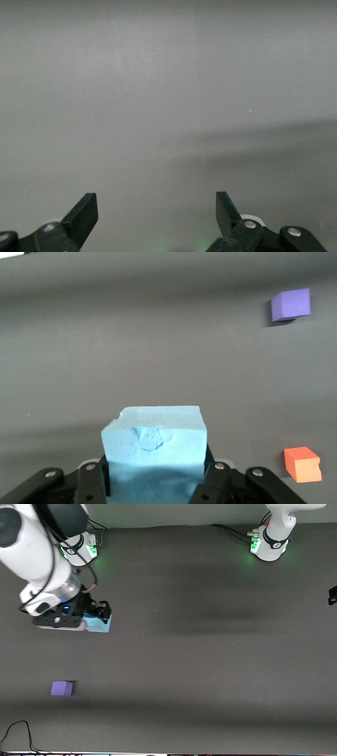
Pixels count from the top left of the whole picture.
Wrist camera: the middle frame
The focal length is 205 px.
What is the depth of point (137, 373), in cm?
57.9
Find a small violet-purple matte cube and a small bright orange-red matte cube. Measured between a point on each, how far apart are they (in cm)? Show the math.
Small violet-purple matte cube: pixel (290, 304), depth ≈ 46.9 cm
Small bright orange-red matte cube: pixel (302, 464), depth ≈ 50.8 cm
Gap in the image plane ≈ 39.4 cm
Depth gap = 50.8 − 46.9 = 3.9 cm
Straight-line distance = √(gap in the image plane² + depth gap²) = √(39.4² + 3.9²) = 39.6 cm
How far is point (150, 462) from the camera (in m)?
0.130
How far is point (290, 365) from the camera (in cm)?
54.0
